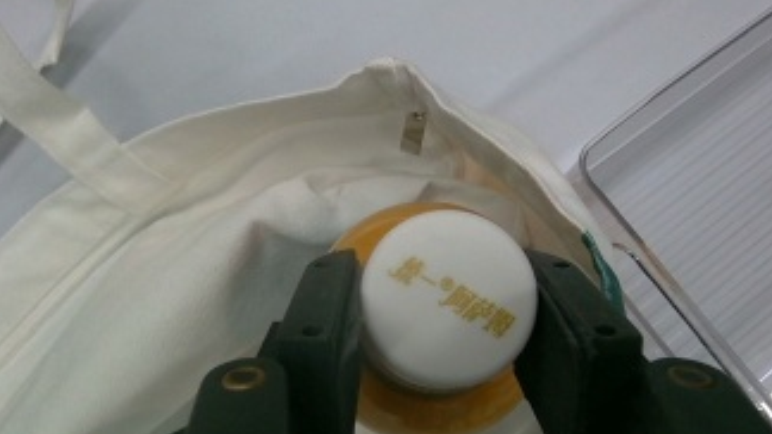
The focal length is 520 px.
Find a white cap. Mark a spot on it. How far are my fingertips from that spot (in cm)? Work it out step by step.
Where the fingertips would meet: at (435, 289), depth ≈ 11.2 cm
White cap: at (449, 280), depth ≈ 9.0 cm
Forward = object depth − fingertip depth = 9.0 − 11.2 = -2.2 cm
Right of the fingertips ≈ 0.0 cm
Down from the fingertips ≈ -0.3 cm
Total distance = √(forward² + right² + down²) = √((-2.2)² + 0.0² + (-0.3)²) = 2.2 cm
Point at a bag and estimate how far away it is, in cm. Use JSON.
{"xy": [129, 289], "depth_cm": 17.0}
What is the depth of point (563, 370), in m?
0.080
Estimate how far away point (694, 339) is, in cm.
24.8
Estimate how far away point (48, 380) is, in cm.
15.9
